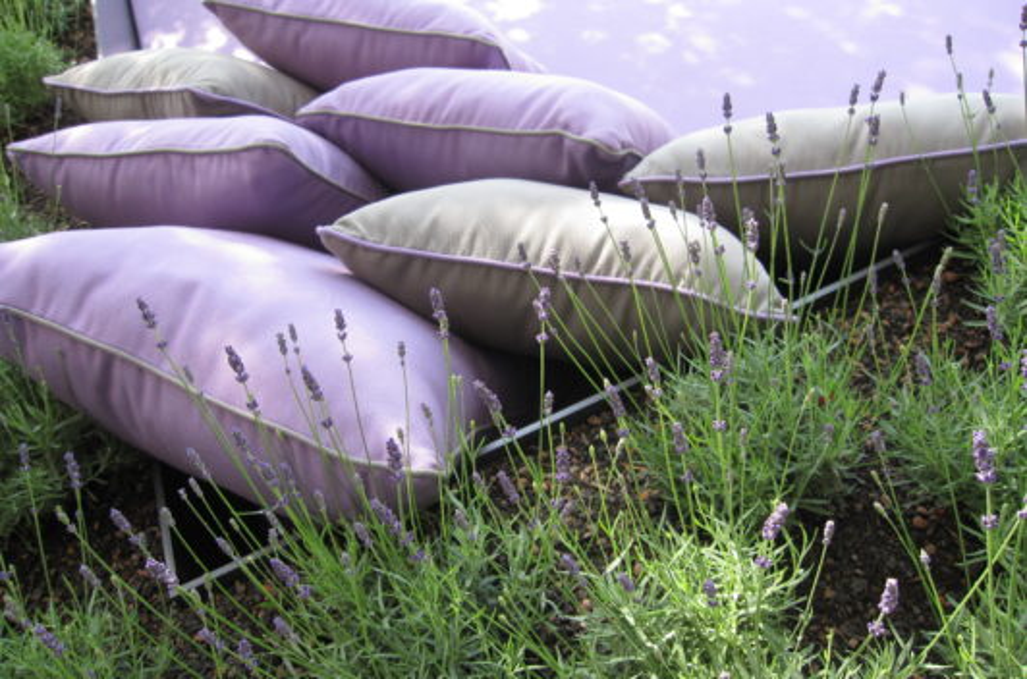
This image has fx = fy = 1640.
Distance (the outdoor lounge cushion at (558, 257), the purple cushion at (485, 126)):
0.34 m
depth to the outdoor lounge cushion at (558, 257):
1.64 m
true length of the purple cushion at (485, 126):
0.44 m
